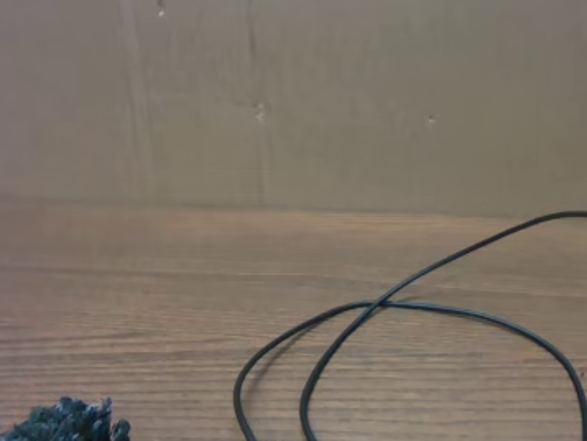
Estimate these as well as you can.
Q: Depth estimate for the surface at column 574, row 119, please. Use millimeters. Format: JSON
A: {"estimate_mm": 546}
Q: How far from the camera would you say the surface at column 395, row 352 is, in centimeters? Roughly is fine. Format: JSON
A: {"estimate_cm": 40}
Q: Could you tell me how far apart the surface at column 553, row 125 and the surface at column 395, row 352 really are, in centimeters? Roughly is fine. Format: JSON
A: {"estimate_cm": 33}
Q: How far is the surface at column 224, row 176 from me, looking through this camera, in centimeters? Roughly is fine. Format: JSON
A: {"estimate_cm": 66}
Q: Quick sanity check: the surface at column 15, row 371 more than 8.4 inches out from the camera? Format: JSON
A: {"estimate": true}
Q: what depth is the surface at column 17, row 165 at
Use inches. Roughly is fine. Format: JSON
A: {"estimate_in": 28}
